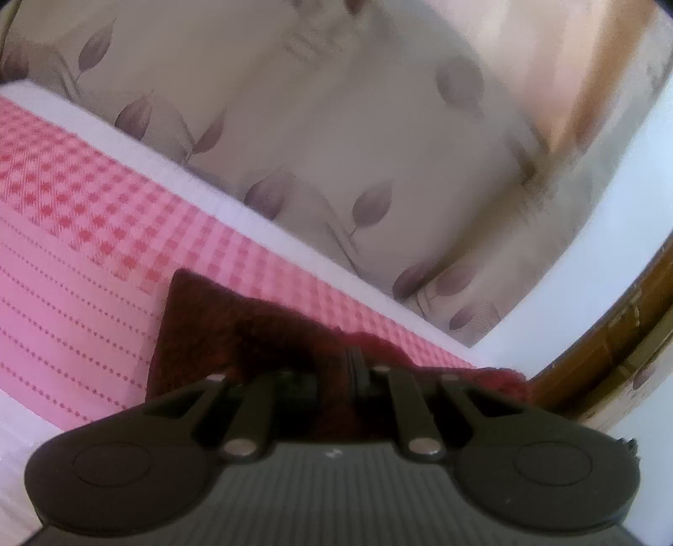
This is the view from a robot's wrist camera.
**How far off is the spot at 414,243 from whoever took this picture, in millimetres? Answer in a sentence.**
Seen from the camera, the spot at 414,243 lies at a depth of 486 millimetres.

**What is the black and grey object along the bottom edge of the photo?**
a gripper

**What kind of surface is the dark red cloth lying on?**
a pink and white patterned bedcover

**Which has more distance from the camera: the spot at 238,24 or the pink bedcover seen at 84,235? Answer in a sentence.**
Of the pink bedcover seen at 84,235 and the spot at 238,24, the one with the larger depth is the spot at 238,24.

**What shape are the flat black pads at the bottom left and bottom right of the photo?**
round

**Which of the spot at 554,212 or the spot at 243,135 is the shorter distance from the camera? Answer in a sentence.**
In the depth comparison of the spot at 554,212 and the spot at 243,135, the closer one is the spot at 243,135.

